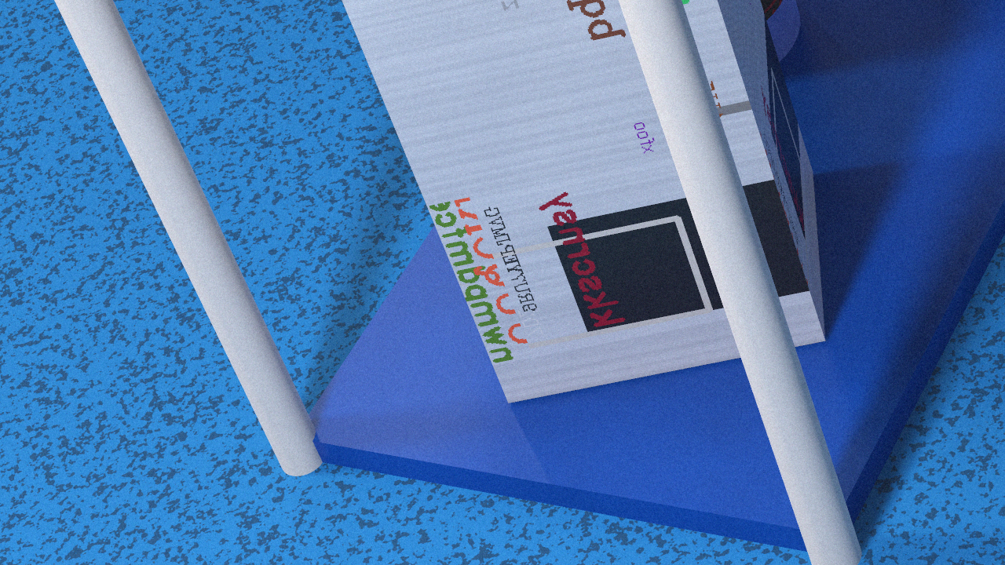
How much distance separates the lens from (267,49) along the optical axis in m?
0.991

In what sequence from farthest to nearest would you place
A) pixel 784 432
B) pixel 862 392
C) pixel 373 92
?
pixel 373 92 → pixel 862 392 → pixel 784 432

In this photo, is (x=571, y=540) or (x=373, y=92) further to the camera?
(x=373, y=92)

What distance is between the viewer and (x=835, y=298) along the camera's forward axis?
2.721ft

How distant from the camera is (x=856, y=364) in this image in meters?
0.810

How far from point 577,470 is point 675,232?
2.55 inches

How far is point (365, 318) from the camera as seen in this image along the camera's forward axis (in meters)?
0.889

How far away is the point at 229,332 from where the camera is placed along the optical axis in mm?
817

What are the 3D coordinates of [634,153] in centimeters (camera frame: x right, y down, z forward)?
(3.1, -3.0, 77.8)

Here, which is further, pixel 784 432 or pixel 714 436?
pixel 714 436

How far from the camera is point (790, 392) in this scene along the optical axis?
734mm

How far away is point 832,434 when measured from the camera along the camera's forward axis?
79.5 centimetres

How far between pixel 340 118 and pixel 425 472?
6.22 inches

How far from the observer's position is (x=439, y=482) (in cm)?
83.4

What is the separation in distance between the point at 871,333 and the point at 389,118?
7.53 inches

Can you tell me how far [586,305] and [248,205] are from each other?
0.525 ft

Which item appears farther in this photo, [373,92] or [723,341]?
[373,92]

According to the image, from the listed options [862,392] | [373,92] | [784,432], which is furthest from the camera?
[373,92]

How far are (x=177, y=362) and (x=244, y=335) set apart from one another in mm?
84

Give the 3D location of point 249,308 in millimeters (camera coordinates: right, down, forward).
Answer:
(-62, 6, 816)

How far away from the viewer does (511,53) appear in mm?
759

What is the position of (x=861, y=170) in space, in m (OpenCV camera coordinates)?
(0.094, -0.029, 0.861)

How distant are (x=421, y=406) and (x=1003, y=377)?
0.487 feet
